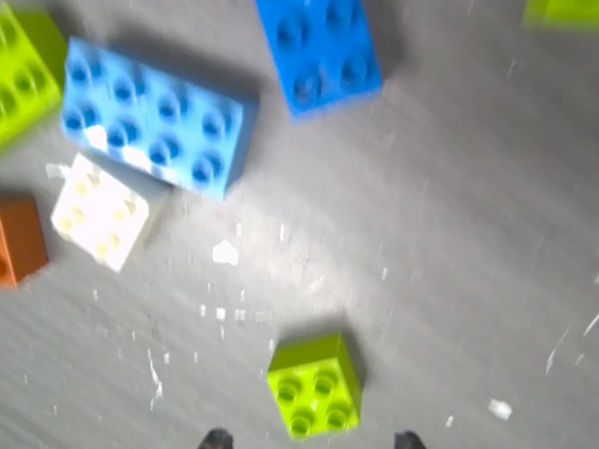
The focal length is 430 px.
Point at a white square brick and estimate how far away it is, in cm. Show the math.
Position in the image: (103, 214)
Opposite edges: (61, 191), (148, 231)
Span in the image = √((148 − 61)² + (231 − 191)²) = 96 px
True span ≈ 3.6 cm
Depth = focal length × true span / span in the image = 430 × 3.6 / 96 = 16.1 cm
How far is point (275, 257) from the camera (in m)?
0.179
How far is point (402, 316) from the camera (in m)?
0.178
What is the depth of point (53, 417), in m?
0.227
